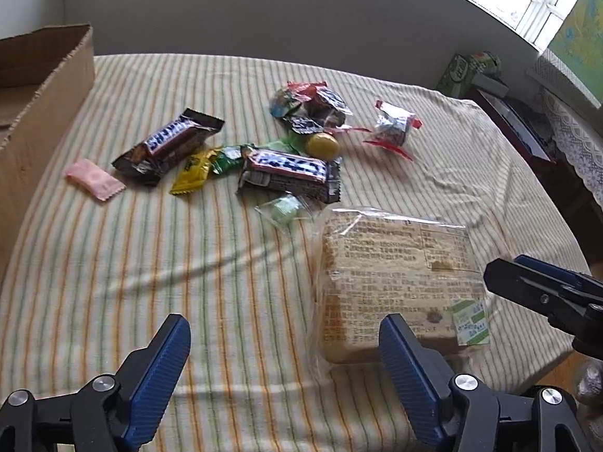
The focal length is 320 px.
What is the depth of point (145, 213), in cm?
19.0
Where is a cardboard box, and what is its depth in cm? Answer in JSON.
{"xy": [28, 93], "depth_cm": 22.7}
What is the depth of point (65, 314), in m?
0.139
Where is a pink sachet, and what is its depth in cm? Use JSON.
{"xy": [83, 173], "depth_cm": 19.2}
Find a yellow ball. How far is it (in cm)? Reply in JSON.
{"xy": [321, 145], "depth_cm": 25.6}
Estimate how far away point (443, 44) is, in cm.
76.8
